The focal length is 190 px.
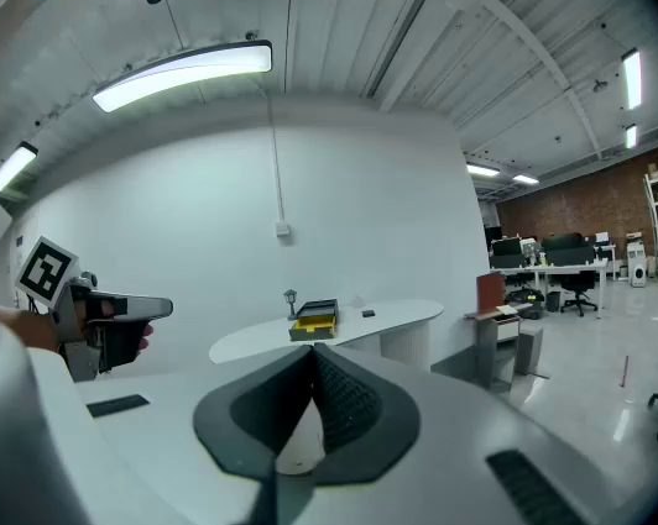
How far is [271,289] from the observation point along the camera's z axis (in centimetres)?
117.4

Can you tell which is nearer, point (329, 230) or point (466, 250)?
point (329, 230)

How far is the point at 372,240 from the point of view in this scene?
1.341m

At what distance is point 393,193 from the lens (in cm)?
140.3

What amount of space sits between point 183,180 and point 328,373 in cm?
157.8

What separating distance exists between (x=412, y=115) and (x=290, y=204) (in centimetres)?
161.3

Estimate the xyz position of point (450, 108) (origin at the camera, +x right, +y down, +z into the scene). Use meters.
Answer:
(1.435, -1.757, 1.552)

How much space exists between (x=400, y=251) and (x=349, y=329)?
0.812m

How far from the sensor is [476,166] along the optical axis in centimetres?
231.5

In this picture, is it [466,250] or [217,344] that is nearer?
[217,344]

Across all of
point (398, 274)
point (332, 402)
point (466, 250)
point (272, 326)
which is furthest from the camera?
point (466, 250)

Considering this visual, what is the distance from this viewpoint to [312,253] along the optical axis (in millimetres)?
1243

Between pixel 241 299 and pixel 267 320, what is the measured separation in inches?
8.62

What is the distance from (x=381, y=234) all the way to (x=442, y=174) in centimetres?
95.1

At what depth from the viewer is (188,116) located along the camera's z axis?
1068mm

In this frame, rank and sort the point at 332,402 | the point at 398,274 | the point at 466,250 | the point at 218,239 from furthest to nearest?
1. the point at 466,250
2. the point at 398,274
3. the point at 218,239
4. the point at 332,402

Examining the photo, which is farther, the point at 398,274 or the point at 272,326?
the point at 398,274

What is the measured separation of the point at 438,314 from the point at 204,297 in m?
1.366

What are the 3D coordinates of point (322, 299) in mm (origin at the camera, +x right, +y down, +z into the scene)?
(-45, 251, 1241)

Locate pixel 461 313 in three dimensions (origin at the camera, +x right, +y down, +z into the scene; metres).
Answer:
(1.229, 0.475, 1.511)

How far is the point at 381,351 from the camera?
3.315ft

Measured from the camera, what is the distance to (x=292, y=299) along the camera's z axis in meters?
1.087

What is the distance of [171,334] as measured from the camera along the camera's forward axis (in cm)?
100.7
